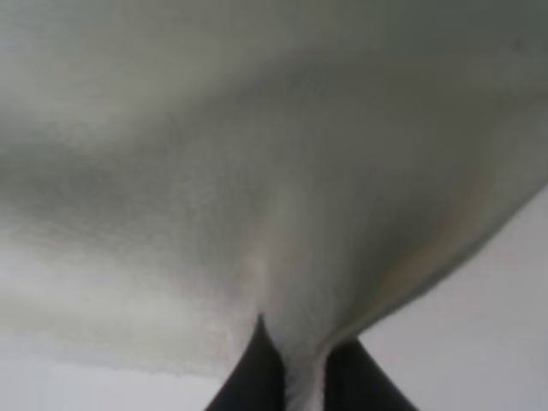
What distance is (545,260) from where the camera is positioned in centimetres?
13.6

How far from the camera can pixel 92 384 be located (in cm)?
16.1

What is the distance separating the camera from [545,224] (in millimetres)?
131

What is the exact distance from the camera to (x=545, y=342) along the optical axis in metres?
0.15

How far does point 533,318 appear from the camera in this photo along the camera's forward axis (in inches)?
5.66

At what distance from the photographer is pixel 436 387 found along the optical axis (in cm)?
15.6

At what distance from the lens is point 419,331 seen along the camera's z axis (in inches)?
5.84

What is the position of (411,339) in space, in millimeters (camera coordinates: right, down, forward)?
(39, 39, 150)

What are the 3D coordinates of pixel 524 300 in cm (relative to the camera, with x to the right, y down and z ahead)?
(6.8, 2.6, 14.1)

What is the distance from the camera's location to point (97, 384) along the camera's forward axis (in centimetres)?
16.0

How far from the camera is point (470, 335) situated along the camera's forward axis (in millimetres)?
148
